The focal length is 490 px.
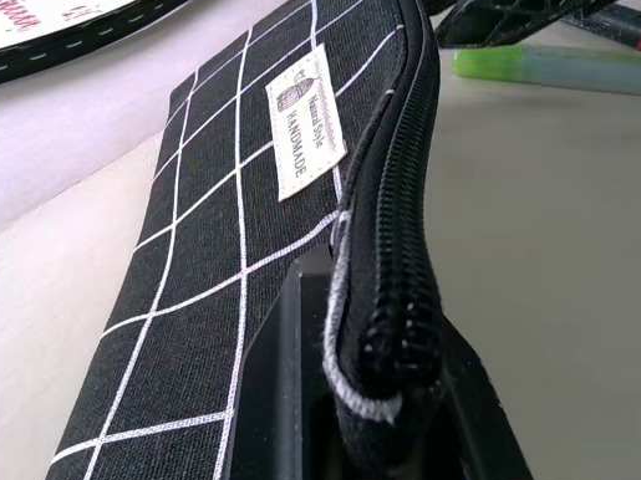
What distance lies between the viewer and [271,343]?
69mm

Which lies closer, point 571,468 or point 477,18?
point 571,468

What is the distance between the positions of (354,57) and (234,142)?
0.054 metres

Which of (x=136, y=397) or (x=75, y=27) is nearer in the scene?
(x=136, y=397)

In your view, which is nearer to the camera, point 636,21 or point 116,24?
point 636,21

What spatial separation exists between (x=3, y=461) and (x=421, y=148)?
13.2 centimetres

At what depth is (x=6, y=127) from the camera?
265mm

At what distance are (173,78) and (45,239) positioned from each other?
0.143 metres

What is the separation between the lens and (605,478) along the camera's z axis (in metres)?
0.114

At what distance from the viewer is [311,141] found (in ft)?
0.457

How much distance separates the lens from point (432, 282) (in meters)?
0.066

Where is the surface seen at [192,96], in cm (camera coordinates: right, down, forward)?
(-6.1, -6.8, 22.9)

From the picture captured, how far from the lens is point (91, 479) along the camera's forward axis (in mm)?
113

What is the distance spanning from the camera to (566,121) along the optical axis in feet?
0.741

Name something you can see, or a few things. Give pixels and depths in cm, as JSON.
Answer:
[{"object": "light-green translucent highlighter", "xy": [569, 69], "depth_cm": 24.9}, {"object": "black red-capped red marker", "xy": [637, 30], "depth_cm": 27.3}, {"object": "small white label", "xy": [310, 122], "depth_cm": 14.5}]

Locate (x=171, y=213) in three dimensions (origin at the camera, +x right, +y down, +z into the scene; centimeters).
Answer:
(-5.6, -1.0, 18.0)

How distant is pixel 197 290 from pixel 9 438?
65 millimetres

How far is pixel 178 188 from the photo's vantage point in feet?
0.617
